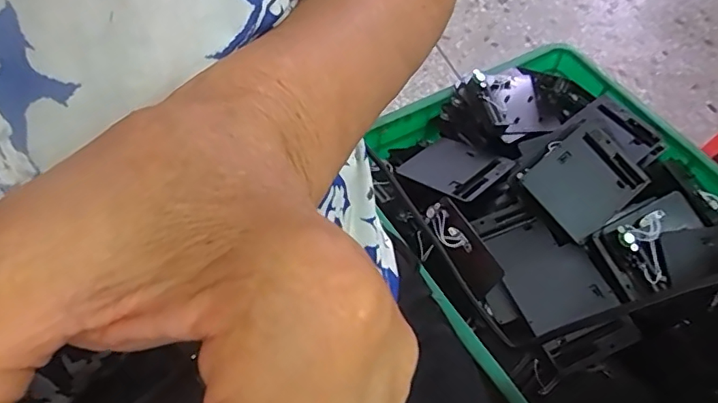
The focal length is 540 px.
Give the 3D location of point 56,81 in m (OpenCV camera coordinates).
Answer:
(-0.086, -0.034, 0.152)

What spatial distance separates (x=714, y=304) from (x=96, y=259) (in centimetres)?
71.0

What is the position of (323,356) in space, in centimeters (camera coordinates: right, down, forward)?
(-0.5, 2.3, 7.9)

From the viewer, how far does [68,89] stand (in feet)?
0.504

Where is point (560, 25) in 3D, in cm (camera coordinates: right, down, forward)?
(60.1, -52.4, 159.4)

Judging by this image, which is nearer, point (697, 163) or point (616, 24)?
point (697, 163)

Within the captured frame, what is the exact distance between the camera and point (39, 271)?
0.088 metres

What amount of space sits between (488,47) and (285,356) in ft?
5.112

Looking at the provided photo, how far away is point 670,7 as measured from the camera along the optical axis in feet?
5.437

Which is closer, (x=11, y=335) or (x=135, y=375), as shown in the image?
(x=11, y=335)

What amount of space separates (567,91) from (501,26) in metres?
0.843

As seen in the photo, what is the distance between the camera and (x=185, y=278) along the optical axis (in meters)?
0.091

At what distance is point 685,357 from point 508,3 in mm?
1328

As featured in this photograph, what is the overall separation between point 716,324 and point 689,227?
0.133m

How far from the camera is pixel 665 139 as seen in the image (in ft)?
2.708

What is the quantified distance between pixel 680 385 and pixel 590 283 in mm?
142

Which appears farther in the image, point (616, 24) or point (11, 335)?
point (616, 24)

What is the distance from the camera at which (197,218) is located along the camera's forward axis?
0.096 metres

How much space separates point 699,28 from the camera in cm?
163.8

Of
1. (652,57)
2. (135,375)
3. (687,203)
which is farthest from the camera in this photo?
(652,57)

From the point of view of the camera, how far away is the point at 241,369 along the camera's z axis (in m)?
0.079

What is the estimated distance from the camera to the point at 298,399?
7.7cm

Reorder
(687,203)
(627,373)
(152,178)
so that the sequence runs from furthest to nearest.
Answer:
(687,203)
(627,373)
(152,178)
